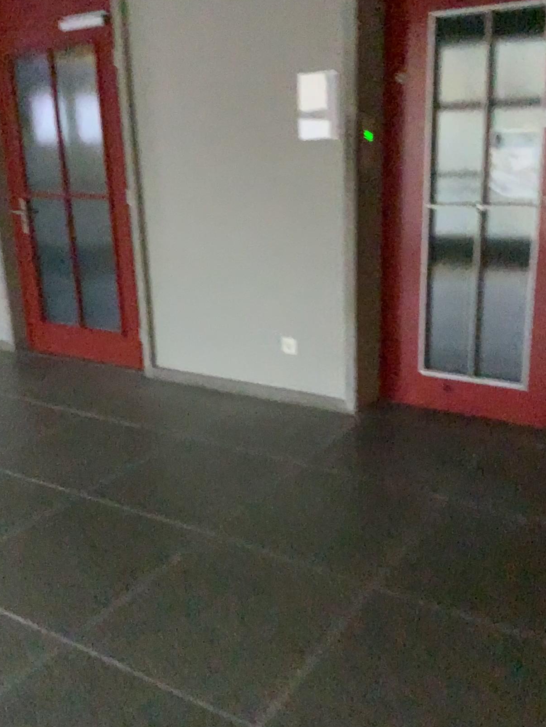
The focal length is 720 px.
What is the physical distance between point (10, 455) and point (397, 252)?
2171 millimetres

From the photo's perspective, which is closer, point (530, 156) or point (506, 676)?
point (506, 676)

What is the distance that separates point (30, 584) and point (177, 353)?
2.15 m

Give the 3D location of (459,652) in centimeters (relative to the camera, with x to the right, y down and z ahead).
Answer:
(53, 82, 207)

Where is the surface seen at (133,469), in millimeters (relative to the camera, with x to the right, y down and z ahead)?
(-636, 481, 3299)

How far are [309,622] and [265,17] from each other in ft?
9.28

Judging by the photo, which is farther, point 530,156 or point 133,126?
point 133,126

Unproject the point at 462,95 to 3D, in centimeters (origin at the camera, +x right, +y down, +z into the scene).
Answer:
(90, -127, 338)

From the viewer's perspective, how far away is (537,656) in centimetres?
204

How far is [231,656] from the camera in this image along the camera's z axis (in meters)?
2.08

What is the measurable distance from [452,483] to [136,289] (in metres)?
2.33

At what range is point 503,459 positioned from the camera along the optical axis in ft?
10.7

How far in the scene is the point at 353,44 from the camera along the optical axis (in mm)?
3314

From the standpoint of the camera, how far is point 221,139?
3859mm

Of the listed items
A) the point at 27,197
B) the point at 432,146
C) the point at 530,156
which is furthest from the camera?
the point at 27,197

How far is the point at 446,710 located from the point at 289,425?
1997 mm

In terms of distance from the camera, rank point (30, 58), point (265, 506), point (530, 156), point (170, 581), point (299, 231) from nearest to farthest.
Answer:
point (170, 581) → point (265, 506) → point (530, 156) → point (299, 231) → point (30, 58)

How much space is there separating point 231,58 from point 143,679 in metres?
2.97

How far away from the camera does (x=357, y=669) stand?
201cm

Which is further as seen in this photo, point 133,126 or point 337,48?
point 133,126

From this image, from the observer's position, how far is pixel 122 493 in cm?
308

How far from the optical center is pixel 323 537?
268 cm

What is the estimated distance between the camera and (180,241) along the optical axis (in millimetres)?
4192
